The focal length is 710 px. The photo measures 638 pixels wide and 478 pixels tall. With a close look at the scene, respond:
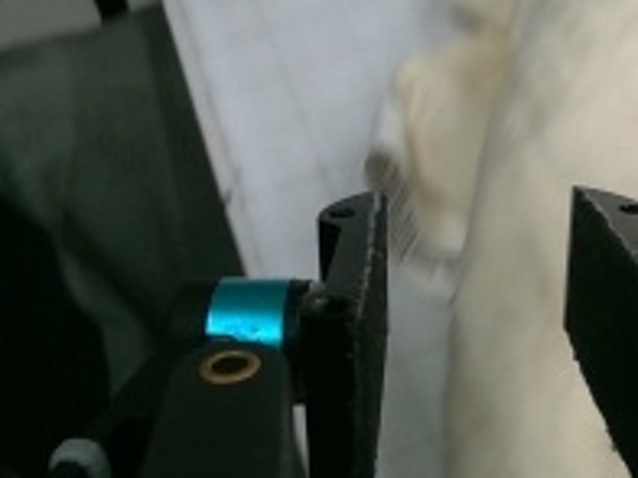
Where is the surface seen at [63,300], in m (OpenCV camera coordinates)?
(-0.095, 0.023, 0.280)

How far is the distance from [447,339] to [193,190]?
15.8 centimetres

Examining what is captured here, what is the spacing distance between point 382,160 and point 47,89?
0.190 meters

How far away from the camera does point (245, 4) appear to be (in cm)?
23.5

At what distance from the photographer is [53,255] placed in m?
0.291

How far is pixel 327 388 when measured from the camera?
7.5cm

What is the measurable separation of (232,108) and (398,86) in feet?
0.167

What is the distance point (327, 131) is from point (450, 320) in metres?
0.073

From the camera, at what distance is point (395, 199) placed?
18.5 cm

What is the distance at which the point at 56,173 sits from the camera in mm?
307

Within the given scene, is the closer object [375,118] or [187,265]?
[375,118]

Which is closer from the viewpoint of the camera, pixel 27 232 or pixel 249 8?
pixel 249 8

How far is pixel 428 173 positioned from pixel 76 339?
15.9 centimetres

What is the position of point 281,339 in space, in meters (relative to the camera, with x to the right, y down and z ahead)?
(-0.004, 0.011, 0.078)

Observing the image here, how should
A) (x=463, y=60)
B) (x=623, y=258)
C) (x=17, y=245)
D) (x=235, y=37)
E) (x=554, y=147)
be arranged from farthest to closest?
(x=17, y=245)
(x=235, y=37)
(x=463, y=60)
(x=554, y=147)
(x=623, y=258)

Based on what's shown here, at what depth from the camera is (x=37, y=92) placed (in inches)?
12.59

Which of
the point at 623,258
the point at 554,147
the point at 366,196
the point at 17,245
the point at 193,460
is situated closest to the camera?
the point at 193,460

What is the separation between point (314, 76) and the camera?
0.214 m

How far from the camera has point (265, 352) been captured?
0.236ft

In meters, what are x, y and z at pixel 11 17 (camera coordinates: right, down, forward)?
(-0.507, -0.371, 1.240)

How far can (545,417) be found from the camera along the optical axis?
0.440ft

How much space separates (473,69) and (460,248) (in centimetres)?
5.2
